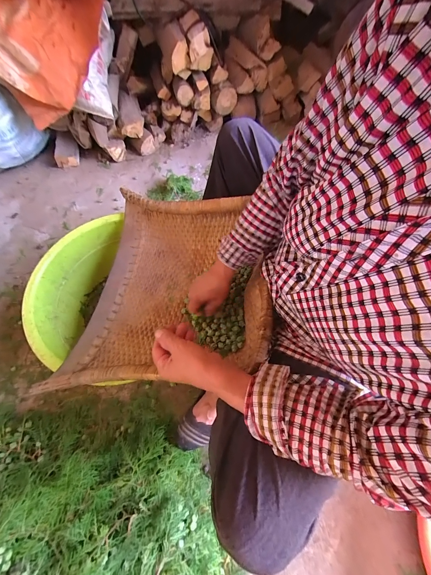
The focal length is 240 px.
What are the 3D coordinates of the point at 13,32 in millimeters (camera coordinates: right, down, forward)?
(-620, -781, 745)

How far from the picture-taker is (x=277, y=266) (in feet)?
1.261

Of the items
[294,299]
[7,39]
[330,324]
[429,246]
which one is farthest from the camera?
[7,39]

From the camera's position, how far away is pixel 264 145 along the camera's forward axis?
0.491 meters

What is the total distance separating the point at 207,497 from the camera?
537 millimetres

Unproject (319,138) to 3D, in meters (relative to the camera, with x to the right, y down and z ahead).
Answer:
(0.110, -0.158, 0.258)

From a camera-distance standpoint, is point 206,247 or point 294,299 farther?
point 206,247

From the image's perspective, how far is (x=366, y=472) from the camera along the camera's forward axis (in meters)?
0.225

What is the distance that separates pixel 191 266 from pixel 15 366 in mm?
601

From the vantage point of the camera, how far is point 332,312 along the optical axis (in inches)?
10.68

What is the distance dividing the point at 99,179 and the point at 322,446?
118.5 centimetres

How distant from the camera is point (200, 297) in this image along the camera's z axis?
448 millimetres

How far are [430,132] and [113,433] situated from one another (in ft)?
2.531

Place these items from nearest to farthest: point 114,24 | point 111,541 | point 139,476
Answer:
point 111,541, point 139,476, point 114,24

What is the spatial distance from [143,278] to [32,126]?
37.63 inches

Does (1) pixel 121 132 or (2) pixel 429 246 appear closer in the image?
(2) pixel 429 246

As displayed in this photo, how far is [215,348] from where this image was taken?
499mm

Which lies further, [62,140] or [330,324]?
[62,140]

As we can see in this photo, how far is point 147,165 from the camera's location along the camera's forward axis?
42.22 inches

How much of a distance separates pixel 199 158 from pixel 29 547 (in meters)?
1.268

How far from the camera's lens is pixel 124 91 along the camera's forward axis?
40.16 inches

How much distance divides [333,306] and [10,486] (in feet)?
2.371

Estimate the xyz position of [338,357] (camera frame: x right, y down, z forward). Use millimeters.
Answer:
(143, 81, 282)
